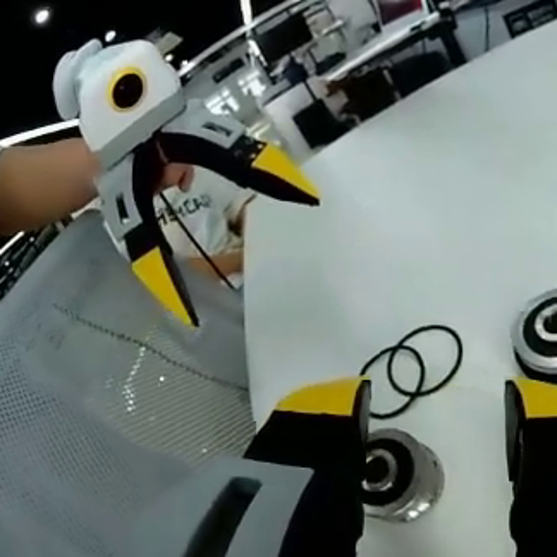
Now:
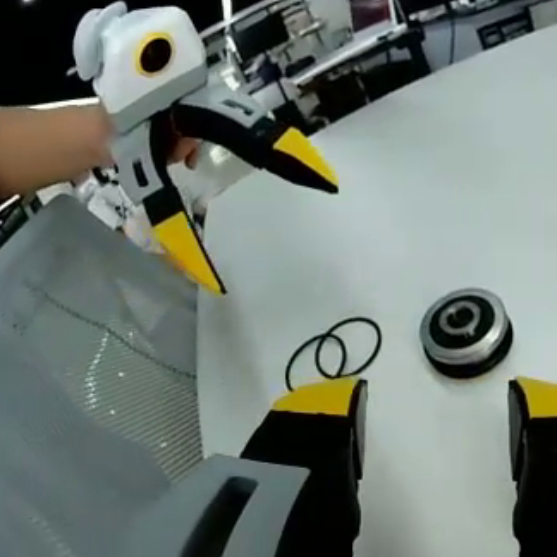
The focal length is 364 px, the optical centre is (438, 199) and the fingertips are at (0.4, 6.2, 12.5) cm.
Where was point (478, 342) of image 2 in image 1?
out of view
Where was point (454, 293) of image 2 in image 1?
[546, 294]
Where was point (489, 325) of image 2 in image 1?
out of view
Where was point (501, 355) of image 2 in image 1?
out of view
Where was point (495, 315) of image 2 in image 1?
out of view
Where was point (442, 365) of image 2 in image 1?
[539, 374]
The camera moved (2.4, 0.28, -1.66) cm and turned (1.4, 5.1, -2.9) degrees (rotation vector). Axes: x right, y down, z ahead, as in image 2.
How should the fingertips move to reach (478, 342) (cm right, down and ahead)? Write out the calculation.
Match in image 1: out of view, so can't triangulate
Estimated depth ≈ 14.7 cm
Right of the camera ≈ 1.7 cm
Down from the camera ≈ 6.2 cm
From the fingertips = (right, down, depth) − fingertips = (1.7, 6.2, 14.7) − (0.4, 6.2, 12.5) = (1.3, 0.0, 2.2) cm
Is that point where the fingertips would close? no
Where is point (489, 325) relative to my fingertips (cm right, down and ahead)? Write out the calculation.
Match in image 1: out of view, so can't triangulate
Estimated depth ≈ 15.3 cm
Right of the camera ≈ 2.2 cm
Down from the camera ≈ 5.6 cm
From the fingertips = (right, down, depth) − fingertips = (2.2, 5.6, 15.3) − (0.4, 6.2, 12.5) = (1.8, -0.6, 2.8) cm
Is that point where the fingertips would close? no
